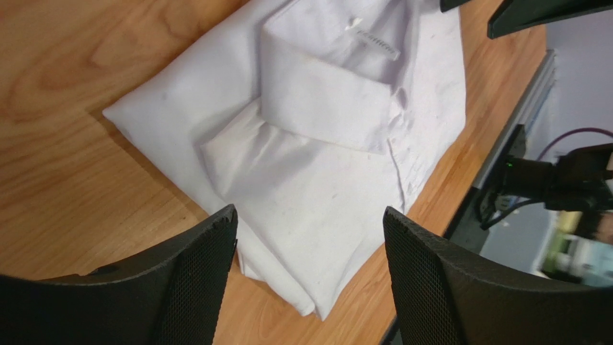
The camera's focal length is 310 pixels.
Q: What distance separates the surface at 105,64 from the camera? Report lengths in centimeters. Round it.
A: 15 cm
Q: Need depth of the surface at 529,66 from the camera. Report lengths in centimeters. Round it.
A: 50 cm
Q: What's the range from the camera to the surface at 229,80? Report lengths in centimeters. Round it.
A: 18 cm
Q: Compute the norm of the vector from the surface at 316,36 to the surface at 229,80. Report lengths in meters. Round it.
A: 0.07 m
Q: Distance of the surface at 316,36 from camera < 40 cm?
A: yes
